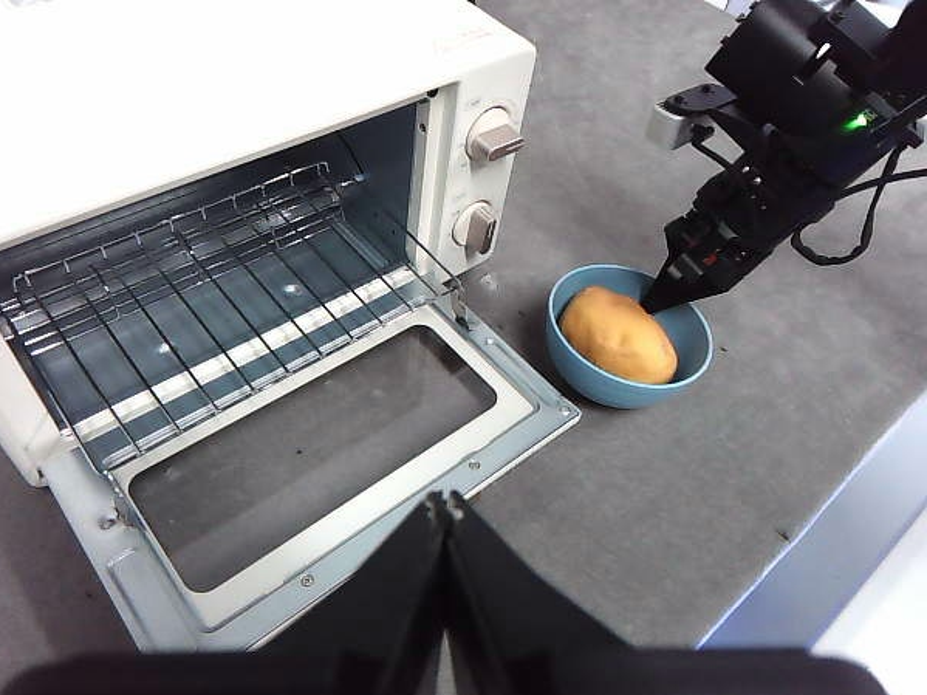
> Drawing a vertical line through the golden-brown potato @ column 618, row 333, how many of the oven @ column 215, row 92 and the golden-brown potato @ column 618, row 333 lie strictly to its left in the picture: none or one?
one
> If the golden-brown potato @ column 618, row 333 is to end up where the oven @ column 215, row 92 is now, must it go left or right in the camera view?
left
